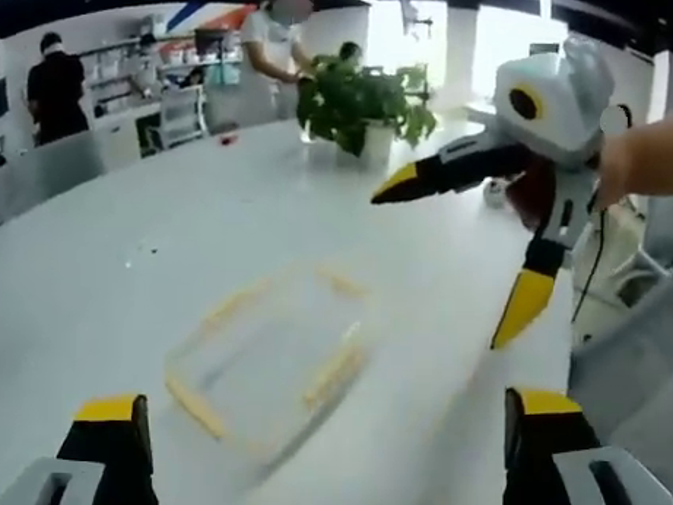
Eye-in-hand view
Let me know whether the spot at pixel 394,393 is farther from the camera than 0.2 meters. yes
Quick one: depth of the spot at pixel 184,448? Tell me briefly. I'd estimate 0.204 meters.
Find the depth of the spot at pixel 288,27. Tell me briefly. Approximately 1.302 meters.
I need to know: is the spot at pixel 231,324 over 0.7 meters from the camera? no
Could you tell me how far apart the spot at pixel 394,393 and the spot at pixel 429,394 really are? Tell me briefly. I'd say 0.035 meters.
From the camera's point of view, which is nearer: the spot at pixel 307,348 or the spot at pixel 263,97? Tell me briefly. Closer: the spot at pixel 307,348
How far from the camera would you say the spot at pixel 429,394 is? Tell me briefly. It's roughly 0.266 meters from the lens.
